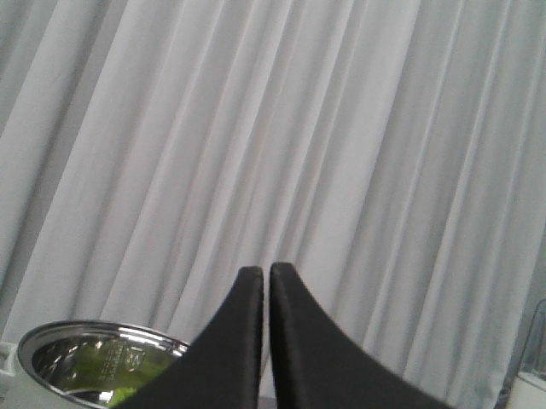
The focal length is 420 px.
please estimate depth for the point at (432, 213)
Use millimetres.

About 977mm.

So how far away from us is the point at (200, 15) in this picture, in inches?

The point at (200, 15) sits about 32.8in away.

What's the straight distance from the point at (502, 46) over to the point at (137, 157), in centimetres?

Around 89.5cm, point to point.

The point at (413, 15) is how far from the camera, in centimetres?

95.6cm.

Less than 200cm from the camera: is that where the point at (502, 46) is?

yes

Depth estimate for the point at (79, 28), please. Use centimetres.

Around 76.9cm.

